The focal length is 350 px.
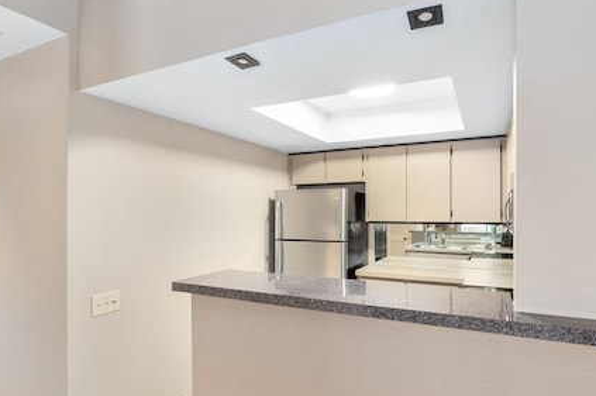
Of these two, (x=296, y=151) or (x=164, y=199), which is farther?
(x=296, y=151)

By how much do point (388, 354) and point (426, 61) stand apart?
1.22 meters

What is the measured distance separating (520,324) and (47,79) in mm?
2414

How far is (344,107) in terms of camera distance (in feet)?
10.5

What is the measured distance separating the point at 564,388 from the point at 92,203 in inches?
86.1

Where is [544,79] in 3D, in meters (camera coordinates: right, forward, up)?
(0.68, 0.92, 0.32)

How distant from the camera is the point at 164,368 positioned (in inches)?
92.6

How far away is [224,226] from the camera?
2.90 metres

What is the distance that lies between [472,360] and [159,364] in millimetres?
2077

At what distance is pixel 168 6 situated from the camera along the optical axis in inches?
65.3

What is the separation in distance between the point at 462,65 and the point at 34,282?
2.45 metres

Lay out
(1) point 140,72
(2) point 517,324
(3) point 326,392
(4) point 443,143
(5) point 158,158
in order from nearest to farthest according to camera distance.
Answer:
(2) point 517,324 < (3) point 326,392 < (1) point 140,72 < (5) point 158,158 < (4) point 443,143

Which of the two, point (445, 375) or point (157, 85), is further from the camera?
point (157, 85)

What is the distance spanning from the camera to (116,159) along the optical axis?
2.13 metres

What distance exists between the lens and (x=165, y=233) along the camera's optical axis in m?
2.41

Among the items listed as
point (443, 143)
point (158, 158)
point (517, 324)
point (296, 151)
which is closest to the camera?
point (517, 324)

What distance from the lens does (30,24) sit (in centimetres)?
183

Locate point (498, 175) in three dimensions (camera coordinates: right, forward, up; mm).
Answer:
(1684, 2809, 184)

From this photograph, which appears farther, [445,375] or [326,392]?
[326,392]

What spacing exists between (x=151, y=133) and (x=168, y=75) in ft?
2.34

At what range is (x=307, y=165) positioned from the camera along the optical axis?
3.70m

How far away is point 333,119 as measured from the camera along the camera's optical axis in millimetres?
3316

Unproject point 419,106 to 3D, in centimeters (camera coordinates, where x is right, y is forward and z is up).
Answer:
(106, 297, 78)
